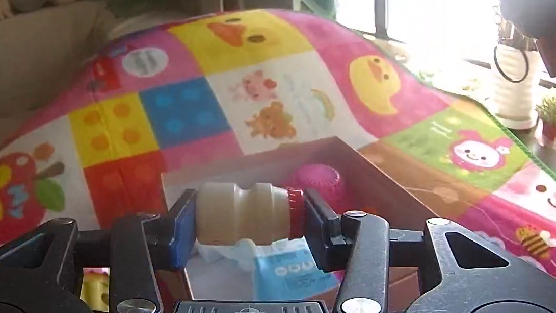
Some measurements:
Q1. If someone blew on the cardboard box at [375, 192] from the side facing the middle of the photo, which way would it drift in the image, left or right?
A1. right

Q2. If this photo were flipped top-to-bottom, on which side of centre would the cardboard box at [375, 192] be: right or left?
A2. right

